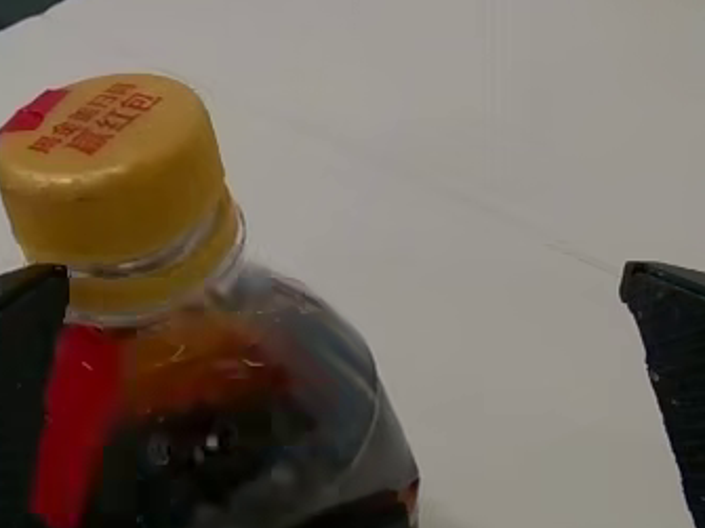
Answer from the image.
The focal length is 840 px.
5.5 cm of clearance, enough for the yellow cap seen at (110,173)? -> yes
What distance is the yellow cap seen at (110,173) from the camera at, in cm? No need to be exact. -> 10 cm, roughly.
